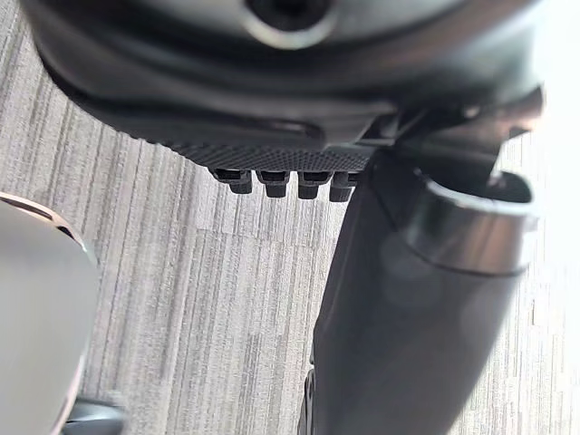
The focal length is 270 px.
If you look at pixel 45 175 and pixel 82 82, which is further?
pixel 45 175

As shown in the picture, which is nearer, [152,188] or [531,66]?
[531,66]

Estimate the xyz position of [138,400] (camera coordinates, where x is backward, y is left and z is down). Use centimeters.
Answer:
(-50.3, 30.2, 31.1)

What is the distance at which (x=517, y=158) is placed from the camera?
987 mm

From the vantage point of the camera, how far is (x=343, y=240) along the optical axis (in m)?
0.066

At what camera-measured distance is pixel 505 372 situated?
97.0cm

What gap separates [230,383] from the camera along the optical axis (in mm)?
577

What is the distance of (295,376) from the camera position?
642mm

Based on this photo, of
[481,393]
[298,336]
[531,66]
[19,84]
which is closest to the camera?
[531,66]

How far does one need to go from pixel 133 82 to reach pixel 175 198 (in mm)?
531

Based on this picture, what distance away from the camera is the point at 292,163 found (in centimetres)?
7.7

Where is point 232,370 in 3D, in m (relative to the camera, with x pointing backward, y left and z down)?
(-0.578, 0.147, 0.294)

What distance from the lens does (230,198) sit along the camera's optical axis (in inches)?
22.61

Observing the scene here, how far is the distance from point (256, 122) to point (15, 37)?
2.207 feet

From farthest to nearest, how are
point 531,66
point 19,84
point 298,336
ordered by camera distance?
point 298,336
point 19,84
point 531,66

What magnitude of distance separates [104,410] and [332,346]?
619mm

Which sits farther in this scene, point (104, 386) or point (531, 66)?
point (104, 386)

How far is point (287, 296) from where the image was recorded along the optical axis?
0.631m

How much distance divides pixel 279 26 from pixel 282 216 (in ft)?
1.919

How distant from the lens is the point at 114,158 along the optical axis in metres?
0.489

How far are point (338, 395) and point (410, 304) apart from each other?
0.032m

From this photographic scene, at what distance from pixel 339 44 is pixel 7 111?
640 mm

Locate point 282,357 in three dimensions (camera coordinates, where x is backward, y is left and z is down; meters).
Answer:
(-0.626, 0.044, 0.289)
